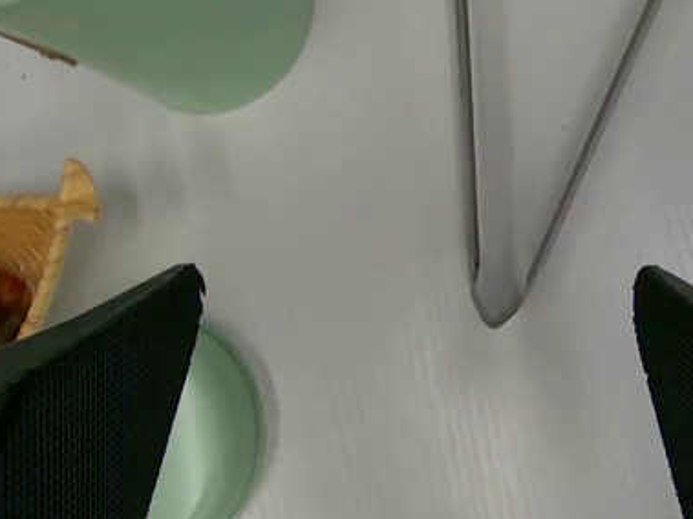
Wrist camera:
gripper approach distance the green lid	2.0 centimeters
the orange woven dish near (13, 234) forward separation from the jaw tips along the gripper's pointing direction	11.3 centimeters
lateral move to align with the green lid	8.6 centimeters to the left
lateral move to align with the orange woven dish	18.9 centimeters to the left
